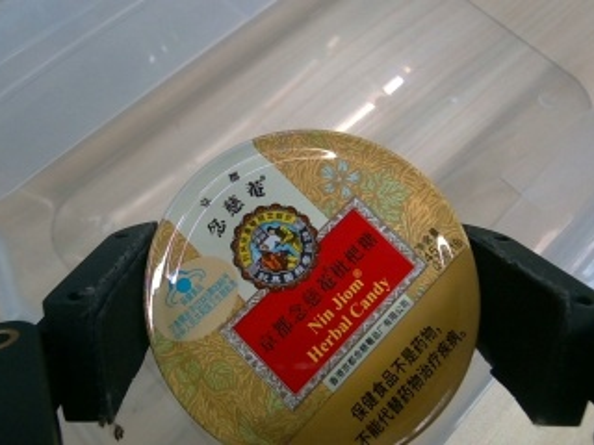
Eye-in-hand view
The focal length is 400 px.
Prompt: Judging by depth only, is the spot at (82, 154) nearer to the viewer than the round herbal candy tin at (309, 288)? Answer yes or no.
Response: no

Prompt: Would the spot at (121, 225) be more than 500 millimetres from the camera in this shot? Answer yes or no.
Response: no

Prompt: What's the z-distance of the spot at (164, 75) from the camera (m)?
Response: around 0.248 metres

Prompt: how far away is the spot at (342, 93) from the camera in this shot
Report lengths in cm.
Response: around 25.4 centimetres

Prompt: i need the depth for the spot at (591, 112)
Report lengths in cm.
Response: around 26.5 centimetres

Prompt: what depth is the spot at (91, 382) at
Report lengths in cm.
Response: around 6.5 centimetres

